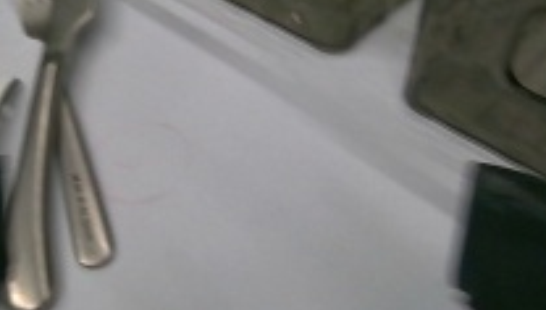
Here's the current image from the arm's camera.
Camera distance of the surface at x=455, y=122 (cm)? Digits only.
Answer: 21.5
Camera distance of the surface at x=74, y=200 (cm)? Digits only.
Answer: 19.6
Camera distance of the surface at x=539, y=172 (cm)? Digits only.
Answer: 20.3
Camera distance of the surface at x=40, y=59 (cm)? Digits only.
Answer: 23.0
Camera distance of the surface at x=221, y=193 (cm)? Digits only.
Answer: 20.1
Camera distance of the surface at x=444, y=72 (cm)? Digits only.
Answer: 20.6
